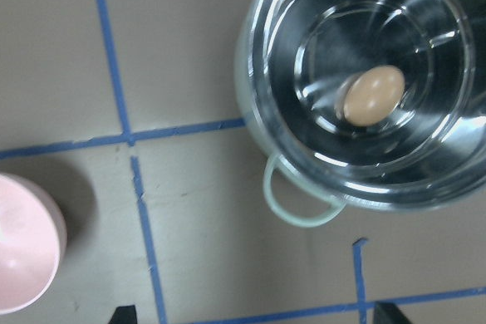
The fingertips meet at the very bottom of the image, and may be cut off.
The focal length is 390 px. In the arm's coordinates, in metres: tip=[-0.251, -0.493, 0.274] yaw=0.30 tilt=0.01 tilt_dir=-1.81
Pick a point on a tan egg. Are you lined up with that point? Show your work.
Tan egg: pixel (374, 95)
Where the gripper would land: (236, 196)
Error right in the picture ≈ 0.125 m
Error up in the picture ≈ 0.105 m
Picture right, in the arm's axes = (cos(yaw), sin(yaw)) = (cos(0.30), sin(0.30)) = (0.955, 0.296)
Picture up, in the arm's axes = (-sin(yaw), cos(yaw)) = (-0.296, 0.955)
Move = error right · picture right + error up · picture up = 0.125 · (0.955, 0.296) + 0.105 · (-0.296, 0.955) = (0.088, 0.137) m
Target = tip + move = (-0.251, -0.493) + (0.088, 0.137) = (-0.163, -0.356) m
Length of the move = √(0.088² + 0.137²) = 0.163 m
Lined up (within 0.02 m)? 0.163 ≥ 0.02, so no
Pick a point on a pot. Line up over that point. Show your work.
Pot: pixel (316, 31)
Where the gripper would land: (236, 196)
Error right in the picture ≈ 0.078 m
Error up in the picture ≈ 0.167 m
Picture right, in the arm's axes = (cos(yaw), sin(yaw)) = (cos(0.30), sin(0.30)) = (0.955, 0.296)
Picture up, in the arm's axes = (-sin(yaw), cos(yaw)) = (-0.296, 0.955)
Move = error right · picture right + error up · picture up = 0.078 · (0.955, 0.296) + 0.167 · (-0.296, 0.955) = (0.025, 0.183) m
Target = tip + move = (-0.251, -0.493) + (0.025, 0.183) = (-0.226, -0.310) m
Length of the move = √(0.025² + 0.183²) = 0.185 m
Lined up to begin with (within 0.02 m)? 0.185 ≥ 0.02, so no
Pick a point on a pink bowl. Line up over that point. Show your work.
Pink bowl: pixel (10, 234)
Where the gripper would land: (236, 196)
Error right in the picture ≈ -0.259 m
Error up in the picture ≈ -0.037 m
Picture right, in the arm's axes = (cos(yaw), sin(yaw)) = (cos(0.30), sin(0.30)) = (0.955, 0.296)
Picture up, in the arm's axes = (-sin(yaw), cos(yaw)) = (-0.296, 0.955)
Move = error right · picture right + error up · picture up = -0.259 · (0.955, 0.296) + (-0.037) · (-0.296, 0.955) = (-0.236, -0.112) m
Target = tip + move = (-0.251, -0.493) + (-0.236, -0.112) = (-0.487, -0.605) m
Length of the move = √((-0.236)² + (-0.112)²) = 0.261 m
Lined up to begin with (within 0.02 m)? 0.261 ≥ 0.02, so no
